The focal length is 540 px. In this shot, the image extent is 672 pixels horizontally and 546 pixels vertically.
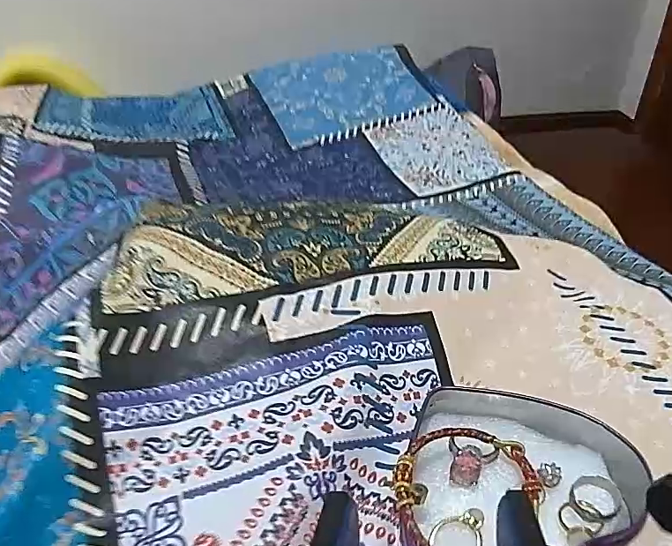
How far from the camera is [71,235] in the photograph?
36.3 cm

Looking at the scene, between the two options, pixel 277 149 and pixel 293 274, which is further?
pixel 277 149

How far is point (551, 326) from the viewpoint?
284 mm

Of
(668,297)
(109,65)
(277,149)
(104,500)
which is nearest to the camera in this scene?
(104,500)

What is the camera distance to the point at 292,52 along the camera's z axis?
4.506ft

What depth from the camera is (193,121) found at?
682mm

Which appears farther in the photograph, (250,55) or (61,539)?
(250,55)

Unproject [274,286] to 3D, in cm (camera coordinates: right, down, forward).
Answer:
(-3.1, 0.6, 27.8)

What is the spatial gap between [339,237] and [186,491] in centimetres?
16.8

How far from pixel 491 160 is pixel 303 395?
43.1 cm

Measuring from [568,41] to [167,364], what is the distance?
1.89 m

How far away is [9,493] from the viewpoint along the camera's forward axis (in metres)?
0.18

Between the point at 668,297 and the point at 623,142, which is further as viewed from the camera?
the point at 623,142

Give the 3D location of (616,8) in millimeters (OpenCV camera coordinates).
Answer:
(962, -1034, 1645)

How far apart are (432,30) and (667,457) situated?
1519 mm

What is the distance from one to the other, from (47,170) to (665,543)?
1.767 ft

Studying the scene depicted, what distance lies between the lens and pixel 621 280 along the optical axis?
319 mm

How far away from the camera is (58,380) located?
0.717 ft

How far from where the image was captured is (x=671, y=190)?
166.7cm

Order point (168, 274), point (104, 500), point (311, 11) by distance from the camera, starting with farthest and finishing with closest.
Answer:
point (311, 11), point (168, 274), point (104, 500)

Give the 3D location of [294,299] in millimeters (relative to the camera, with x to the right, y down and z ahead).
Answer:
(-21, 13, 274)

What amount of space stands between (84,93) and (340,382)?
1.25m

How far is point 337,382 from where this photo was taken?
0.24m
